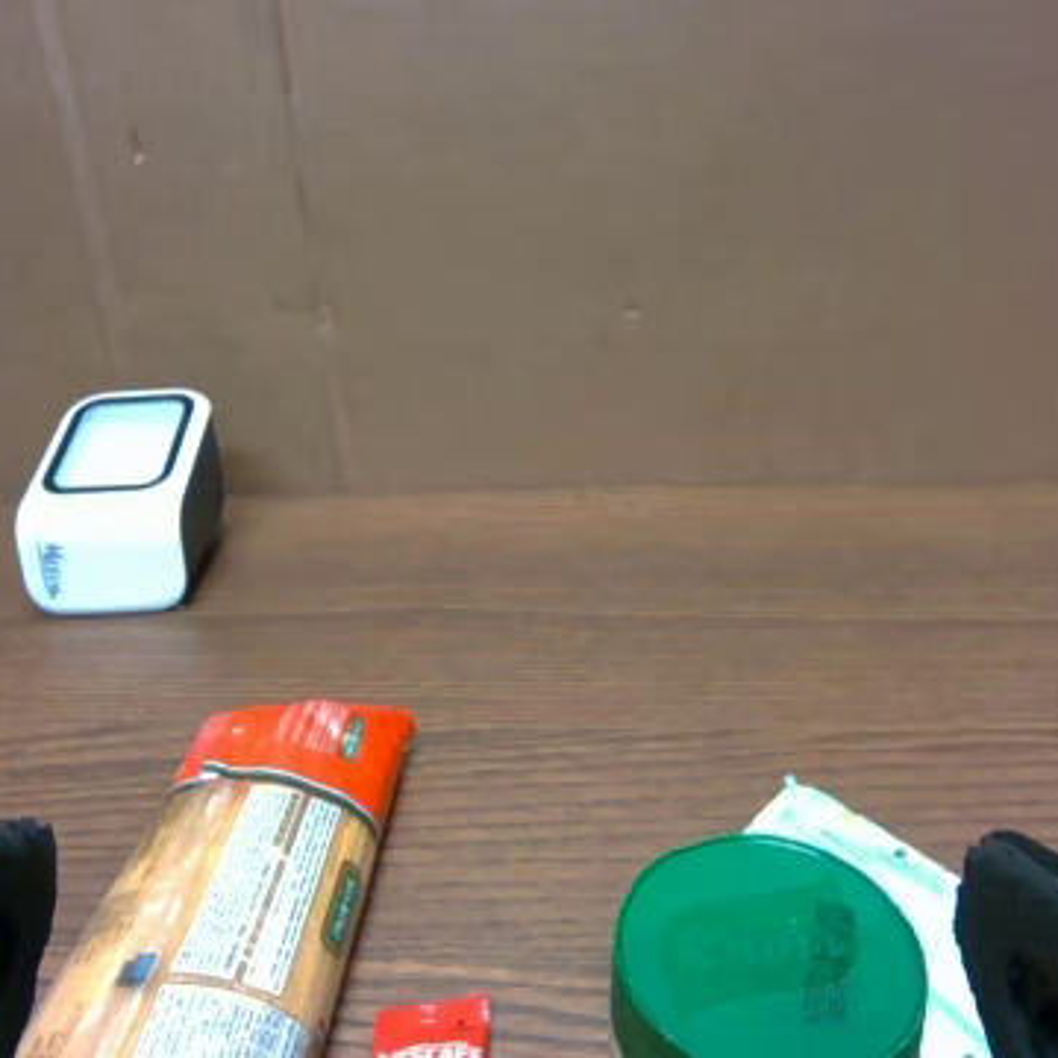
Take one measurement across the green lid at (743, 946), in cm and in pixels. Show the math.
Real size ≈ 6.3 cm
Endpoints: (615, 946), (918, 946)
Size in the image = 918 - 615 = 303 px
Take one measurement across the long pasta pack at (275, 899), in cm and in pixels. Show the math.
Real size ≈ 7.7 cm
Endpoints: (130, 858), (356, 923)
Size in the image = √((356 - 130)² + (923 - 858)²) = 235 px
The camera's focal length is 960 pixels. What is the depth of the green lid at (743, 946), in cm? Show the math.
Depth = focal length × real size / size in the image = 960 × 6.3 / 303 = 20.0 cm
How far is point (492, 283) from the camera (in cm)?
59.0
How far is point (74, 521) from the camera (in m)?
0.499
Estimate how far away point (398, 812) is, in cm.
36.5
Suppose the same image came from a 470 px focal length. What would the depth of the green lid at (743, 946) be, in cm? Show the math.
Depth = focal length × real size / size in the image = 470 × 6.3 / 303 = 9.8 cm
